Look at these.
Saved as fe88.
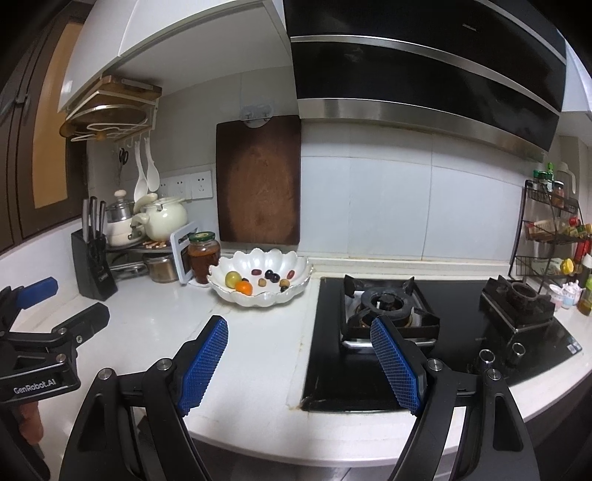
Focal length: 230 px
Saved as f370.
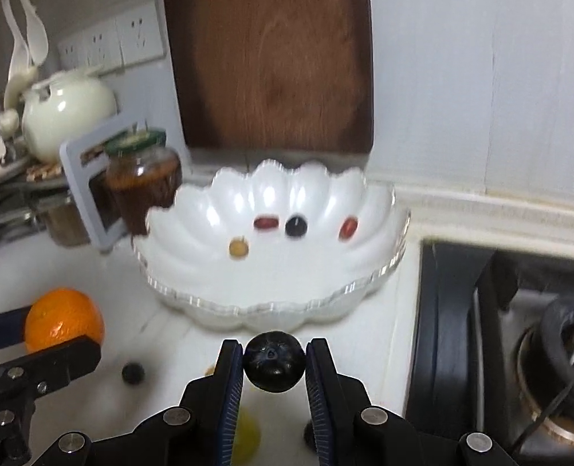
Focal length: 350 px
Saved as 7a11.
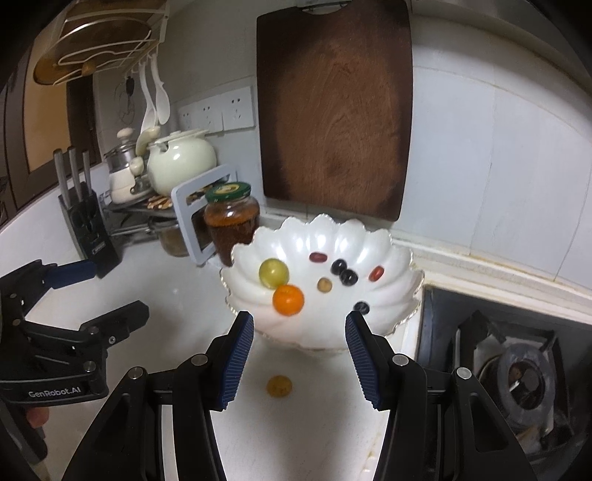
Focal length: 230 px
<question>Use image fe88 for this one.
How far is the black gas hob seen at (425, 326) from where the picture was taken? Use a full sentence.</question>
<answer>The black gas hob seen at (425, 326) has a depth from the camera of 38 centimetres.</answer>
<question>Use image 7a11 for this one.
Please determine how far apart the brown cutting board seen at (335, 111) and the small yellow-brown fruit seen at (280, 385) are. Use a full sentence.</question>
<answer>Going straight from the brown cutting board seen at (335, 111) to the small yellow-brown fruit seen at (280, 385) covers 39 centimetres.</answer>
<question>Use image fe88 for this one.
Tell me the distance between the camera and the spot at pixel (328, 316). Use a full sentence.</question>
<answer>The spot at pixel (328, 316) lies at roughly 51 centimetres from the camera.</answer>
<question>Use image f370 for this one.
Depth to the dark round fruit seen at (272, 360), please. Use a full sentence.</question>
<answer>Looking through the camera, the dark round fruit seen at (272, 360) is about 11 centimetres away.</answer>
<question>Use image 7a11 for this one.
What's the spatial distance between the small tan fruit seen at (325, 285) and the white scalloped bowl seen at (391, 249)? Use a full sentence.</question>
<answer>Taking depth into account, the small tan fruit seen at (325, 285) and the white scalloped bowl seen at (391, 249) are 13 centimetres apart.</answer>
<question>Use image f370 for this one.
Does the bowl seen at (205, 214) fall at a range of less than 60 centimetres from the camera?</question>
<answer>yes</answer>
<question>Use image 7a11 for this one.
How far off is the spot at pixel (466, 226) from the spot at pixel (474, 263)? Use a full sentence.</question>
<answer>Measured in 3D, the distance from the spot at pixel (474, 263) to the spot at pixel (466, 226) is 7 centimetres.</answer>
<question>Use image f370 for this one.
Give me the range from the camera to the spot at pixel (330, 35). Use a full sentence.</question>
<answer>The estimated depth of the spot at pixel (330, 35) from the camera is 35 centimetres.</answer>
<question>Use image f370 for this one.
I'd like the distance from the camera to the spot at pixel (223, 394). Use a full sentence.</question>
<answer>Relative to the camera, the spot at pixel (223, 394) sits at a depth of 9 centimetres.</answer>
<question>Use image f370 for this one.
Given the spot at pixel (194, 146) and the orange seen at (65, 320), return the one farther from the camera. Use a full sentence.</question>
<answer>When the spot at pixel (194, 146) and the orange seen at (65, 320) are compared by camera distance, the farther is the spot at pixel (194, 146).</answer>
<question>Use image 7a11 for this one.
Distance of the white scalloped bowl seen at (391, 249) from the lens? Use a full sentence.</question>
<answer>Along the camera's viewing axis, the white scalloped bowl seen at (391, 249) is 36 centimetres out.</answer>
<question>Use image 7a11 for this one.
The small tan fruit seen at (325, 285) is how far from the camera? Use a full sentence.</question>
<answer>Relative to the camera, the small tan fruit seen at (325, 285) sits at a depth of 34 centimetres.</answer>
